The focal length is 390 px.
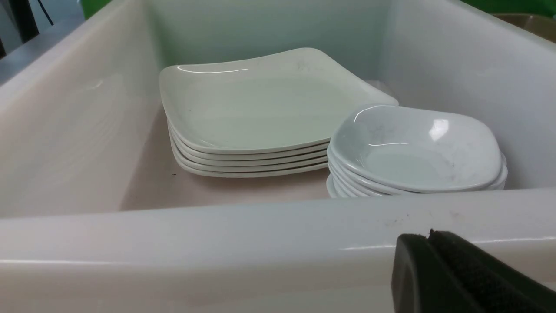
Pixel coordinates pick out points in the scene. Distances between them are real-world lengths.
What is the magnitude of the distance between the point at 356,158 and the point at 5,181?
245mm

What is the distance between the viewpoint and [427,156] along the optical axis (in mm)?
339

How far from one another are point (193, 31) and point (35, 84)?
32.6 centimetres

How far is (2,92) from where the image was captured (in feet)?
0.804

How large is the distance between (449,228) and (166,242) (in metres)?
0.092

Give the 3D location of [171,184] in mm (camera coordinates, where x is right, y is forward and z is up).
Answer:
(-109, 398, -23)

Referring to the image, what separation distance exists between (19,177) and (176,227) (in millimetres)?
152

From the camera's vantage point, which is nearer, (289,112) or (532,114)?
(532,114)

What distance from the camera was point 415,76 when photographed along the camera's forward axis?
493 millimetres

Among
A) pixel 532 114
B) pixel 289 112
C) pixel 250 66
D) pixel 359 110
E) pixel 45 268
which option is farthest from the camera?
pixel 250 66

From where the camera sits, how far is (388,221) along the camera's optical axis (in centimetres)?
13.1

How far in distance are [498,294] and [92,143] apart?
0.323 meters

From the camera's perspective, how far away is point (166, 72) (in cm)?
49.9

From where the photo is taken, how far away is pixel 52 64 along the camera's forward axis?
0.287 metres

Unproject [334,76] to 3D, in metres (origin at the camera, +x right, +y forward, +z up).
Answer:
(0.072, 0.514, 0.112)

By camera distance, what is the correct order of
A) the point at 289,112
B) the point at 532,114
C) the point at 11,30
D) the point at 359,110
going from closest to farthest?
the point at 532,114 < the point at 359,110 < the point at 289,112 < the point at 11,30

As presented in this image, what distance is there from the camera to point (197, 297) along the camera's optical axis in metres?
0.130

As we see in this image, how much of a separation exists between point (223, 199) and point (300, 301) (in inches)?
9.90

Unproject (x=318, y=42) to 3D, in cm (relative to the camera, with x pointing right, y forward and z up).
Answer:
(5.7, 58.2, 17.6)

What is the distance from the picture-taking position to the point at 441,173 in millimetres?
321

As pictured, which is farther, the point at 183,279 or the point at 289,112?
the point at 289,112

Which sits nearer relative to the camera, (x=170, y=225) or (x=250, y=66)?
(x=170, y=225)

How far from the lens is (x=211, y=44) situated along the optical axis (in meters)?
0.569
